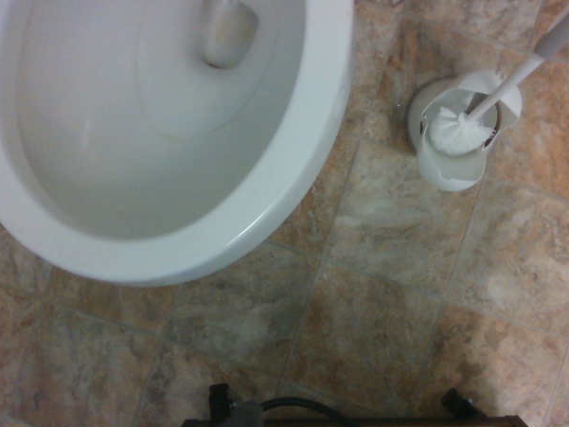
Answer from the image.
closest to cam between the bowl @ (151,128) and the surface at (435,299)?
bowl @ (151,128)
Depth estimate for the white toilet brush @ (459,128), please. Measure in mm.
784
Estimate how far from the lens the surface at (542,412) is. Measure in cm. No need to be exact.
89
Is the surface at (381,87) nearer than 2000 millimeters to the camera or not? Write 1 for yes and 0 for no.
1
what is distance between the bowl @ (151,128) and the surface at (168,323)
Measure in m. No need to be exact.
0.35
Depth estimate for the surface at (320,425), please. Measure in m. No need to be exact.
0.81
